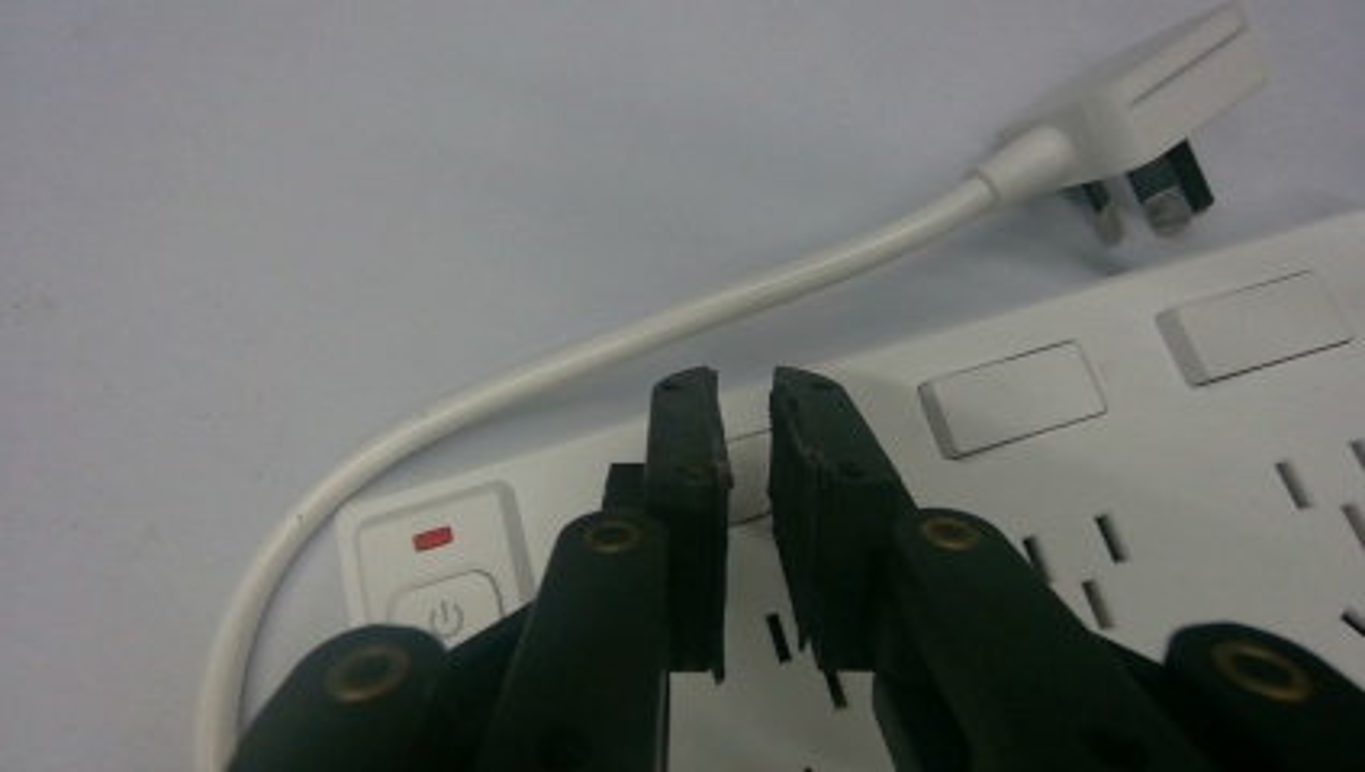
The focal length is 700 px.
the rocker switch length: 2.9 centimetres
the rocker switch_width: 1.3 centimetres
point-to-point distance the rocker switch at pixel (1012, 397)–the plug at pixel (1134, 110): 5.5 centimetres
